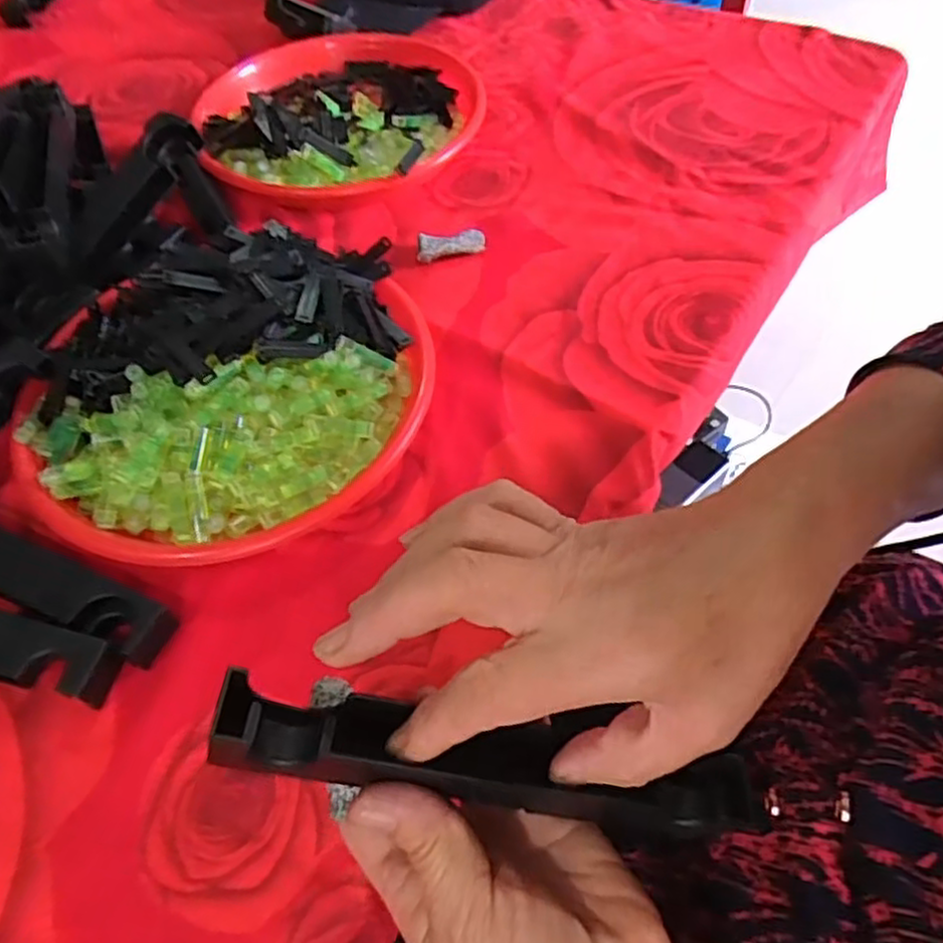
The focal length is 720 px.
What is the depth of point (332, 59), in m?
0.595
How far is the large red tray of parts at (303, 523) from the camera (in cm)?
43.6
